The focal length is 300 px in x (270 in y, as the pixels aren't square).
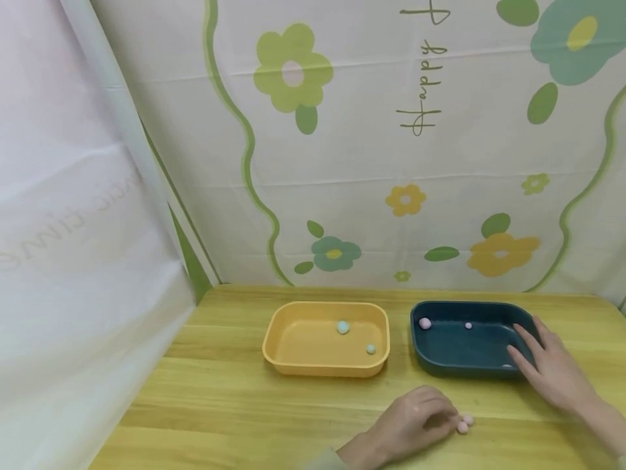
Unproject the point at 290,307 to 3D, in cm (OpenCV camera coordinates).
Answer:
(-4.8, 18.0, 69.2)

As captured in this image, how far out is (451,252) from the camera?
0.670 metres

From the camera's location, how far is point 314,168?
1.915 feet

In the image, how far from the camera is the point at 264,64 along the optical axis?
0.485 metres

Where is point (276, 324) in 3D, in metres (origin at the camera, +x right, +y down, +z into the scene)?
(-0.077, 0.213, 0.666)

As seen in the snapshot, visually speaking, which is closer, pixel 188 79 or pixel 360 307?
pixel 188 79

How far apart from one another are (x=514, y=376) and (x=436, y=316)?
0.604ft

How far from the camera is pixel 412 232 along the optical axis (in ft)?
2.136

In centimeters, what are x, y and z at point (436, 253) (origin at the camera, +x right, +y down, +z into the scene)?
(28.7, 4.7, 67.6)

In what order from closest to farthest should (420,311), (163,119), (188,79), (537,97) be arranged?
(537,97) → (188,79) → (163,119) → (420,311)

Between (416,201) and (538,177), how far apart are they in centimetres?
22.4

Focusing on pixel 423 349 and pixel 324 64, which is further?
pixel 423 349

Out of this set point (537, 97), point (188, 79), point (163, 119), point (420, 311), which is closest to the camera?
point (537, 97)

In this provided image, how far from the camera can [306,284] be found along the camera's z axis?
0.812m

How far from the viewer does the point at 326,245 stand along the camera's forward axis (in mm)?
711

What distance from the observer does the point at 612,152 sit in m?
0.473

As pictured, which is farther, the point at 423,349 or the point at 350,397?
the point at 423,349

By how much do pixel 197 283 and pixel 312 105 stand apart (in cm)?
55.4

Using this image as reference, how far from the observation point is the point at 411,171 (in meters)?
0.554

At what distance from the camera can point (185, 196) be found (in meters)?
0.698

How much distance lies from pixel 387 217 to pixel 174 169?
1.492ft

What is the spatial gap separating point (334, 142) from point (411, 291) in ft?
1.507

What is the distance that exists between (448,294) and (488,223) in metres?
0.241
